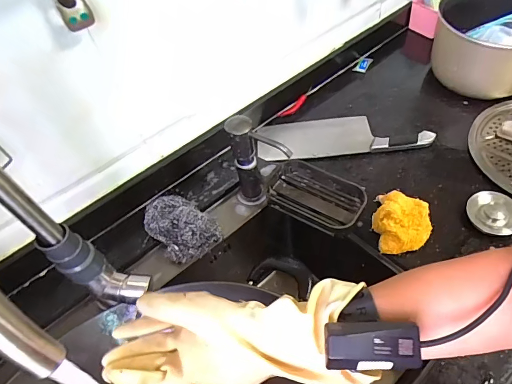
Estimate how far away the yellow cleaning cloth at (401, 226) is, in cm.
56.5
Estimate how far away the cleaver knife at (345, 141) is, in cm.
69.9
